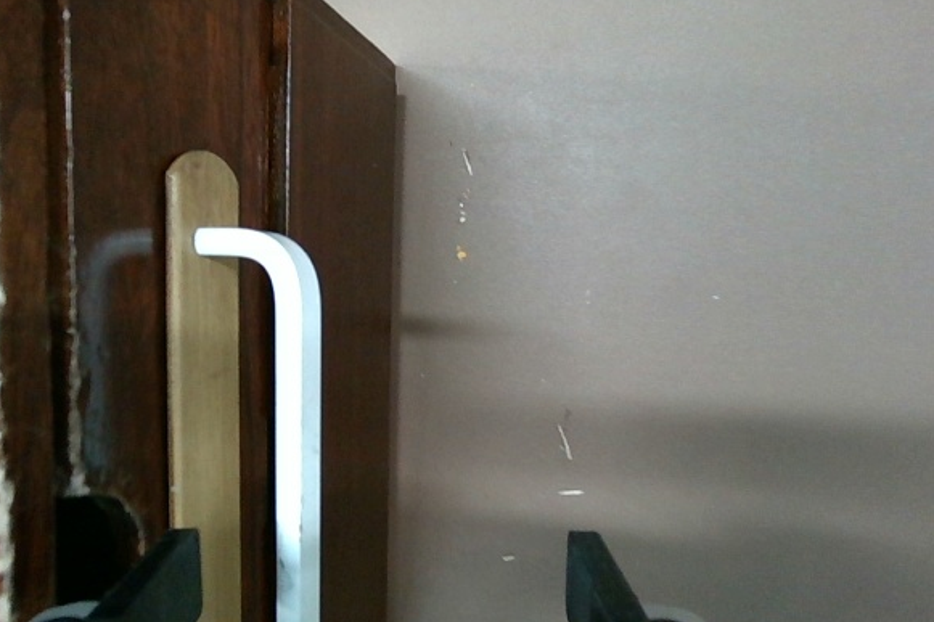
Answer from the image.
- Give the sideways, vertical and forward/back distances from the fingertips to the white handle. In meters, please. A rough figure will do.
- Left by 0.03m, up by 0.08m, forward by 0.00m.
